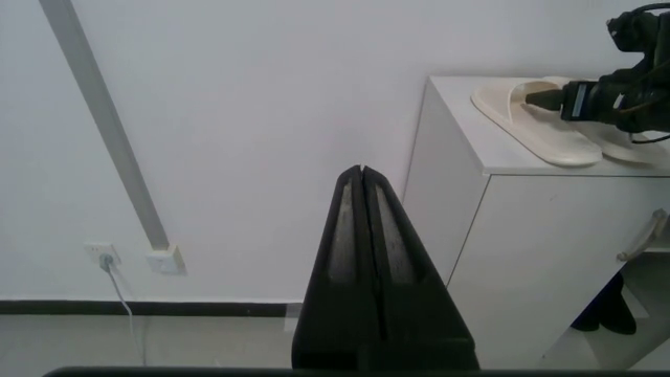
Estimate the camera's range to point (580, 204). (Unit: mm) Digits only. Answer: 353
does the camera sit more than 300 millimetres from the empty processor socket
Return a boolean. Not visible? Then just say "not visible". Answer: not visible
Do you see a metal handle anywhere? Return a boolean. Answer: true
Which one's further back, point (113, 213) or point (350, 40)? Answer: point (113, 213)
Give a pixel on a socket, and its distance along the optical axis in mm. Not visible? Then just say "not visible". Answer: (102, 252), 703 millimetres
